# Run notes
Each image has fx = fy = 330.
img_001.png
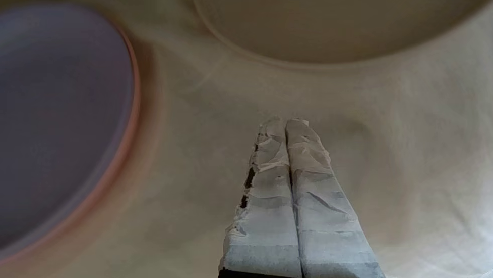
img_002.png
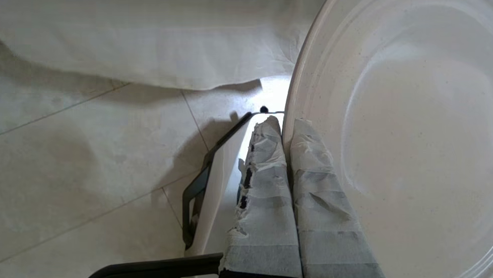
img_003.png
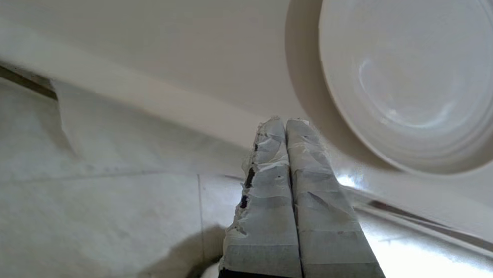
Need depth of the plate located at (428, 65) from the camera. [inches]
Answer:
10.8 in
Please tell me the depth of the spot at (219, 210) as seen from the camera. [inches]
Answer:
44.5 in
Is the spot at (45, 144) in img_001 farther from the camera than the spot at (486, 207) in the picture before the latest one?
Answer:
yep
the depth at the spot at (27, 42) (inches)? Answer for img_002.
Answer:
23.3 in
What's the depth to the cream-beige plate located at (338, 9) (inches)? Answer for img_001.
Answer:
8.8 in
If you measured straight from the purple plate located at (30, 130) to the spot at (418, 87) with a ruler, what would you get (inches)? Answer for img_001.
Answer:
10.9 in
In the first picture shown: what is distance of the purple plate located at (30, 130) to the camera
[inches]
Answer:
9.9 in
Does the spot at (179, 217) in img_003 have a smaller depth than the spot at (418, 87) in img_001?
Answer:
nope
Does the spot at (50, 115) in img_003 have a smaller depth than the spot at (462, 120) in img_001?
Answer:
nope
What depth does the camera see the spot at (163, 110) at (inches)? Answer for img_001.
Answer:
9.2 in
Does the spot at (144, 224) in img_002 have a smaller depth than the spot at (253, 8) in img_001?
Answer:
nope
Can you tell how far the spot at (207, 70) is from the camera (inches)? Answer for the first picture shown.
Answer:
9.3 in
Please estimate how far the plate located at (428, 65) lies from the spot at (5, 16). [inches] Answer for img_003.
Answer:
12.4 in
